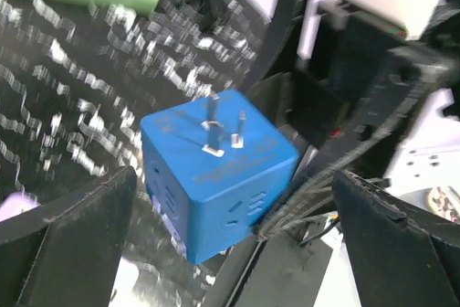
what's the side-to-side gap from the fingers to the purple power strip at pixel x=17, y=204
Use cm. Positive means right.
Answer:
-21.9
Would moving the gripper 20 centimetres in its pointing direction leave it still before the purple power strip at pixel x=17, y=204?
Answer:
Nope.
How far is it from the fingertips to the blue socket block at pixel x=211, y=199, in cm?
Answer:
1.4
